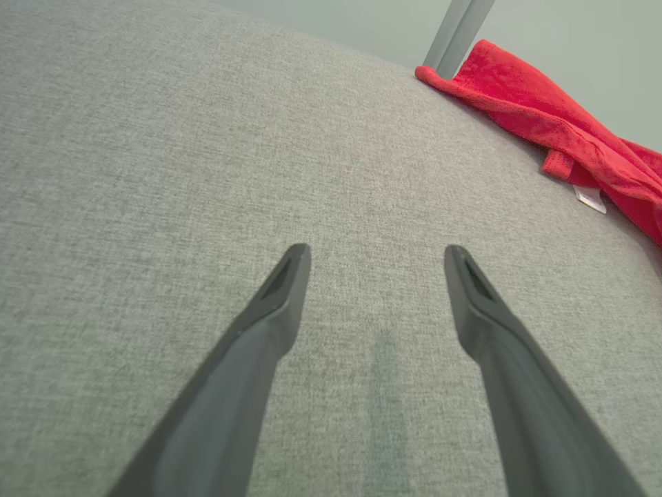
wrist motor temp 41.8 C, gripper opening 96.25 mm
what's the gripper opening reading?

96.25 mm

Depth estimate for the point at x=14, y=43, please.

17.5 cm, roughly.

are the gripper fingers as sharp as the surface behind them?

No, the fingers look soft and blurry, especially close to the camera, while the fabric weave is fairly clear.

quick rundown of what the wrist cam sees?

Two grey gripper fingers reach in from the bottom over a grey woven-looking surface. A piece of red fabric with a small white tag lies at the upper right. Behind it is a plain pale wall or panel with a grey vertical strip.

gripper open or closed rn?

It's open, with a clear gap between the two fingers.

